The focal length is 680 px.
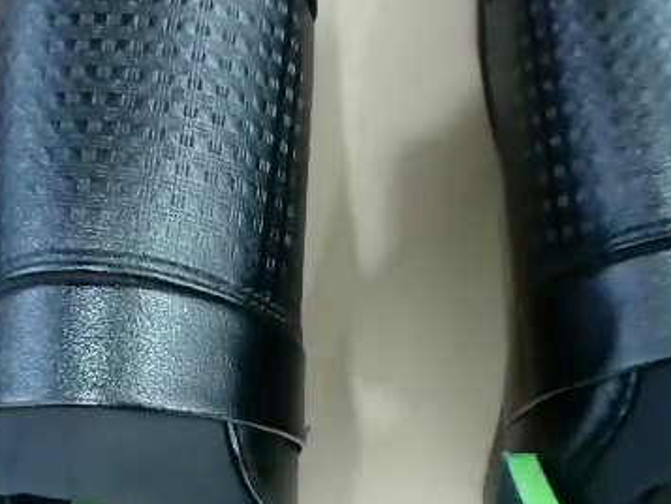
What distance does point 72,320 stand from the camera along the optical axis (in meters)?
0.114

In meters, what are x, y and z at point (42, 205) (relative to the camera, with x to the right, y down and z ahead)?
(-0.055, -0.009, 0.120)

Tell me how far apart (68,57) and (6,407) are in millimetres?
68

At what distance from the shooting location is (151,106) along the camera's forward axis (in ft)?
0.413

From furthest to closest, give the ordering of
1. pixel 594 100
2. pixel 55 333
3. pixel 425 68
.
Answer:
pixel 425 68
pixel 594 100
pixel 55 333

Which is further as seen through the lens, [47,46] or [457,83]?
[457,83]

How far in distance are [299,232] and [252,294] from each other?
0.073 feet

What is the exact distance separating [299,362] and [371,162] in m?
0.069

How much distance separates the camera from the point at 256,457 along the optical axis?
0.122 metres

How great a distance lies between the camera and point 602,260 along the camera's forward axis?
0.129m

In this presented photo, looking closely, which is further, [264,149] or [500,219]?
[500,219]

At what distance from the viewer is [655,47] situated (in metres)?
0.129

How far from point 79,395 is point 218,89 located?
64mm

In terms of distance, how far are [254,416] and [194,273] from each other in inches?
1.13

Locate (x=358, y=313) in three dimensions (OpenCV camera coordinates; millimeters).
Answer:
(7, 18, 203)

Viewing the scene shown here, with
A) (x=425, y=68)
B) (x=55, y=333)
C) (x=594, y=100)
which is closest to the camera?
(x=55, y=333)

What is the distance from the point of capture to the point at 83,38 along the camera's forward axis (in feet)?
0.411

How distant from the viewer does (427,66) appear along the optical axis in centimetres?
18.1

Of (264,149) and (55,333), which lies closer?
(55,333)

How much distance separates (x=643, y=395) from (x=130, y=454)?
91 millimetres

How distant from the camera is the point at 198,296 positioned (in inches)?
4.80

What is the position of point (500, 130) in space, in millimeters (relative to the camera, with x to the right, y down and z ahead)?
(41, -30, 164)

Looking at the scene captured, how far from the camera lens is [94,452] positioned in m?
0.105
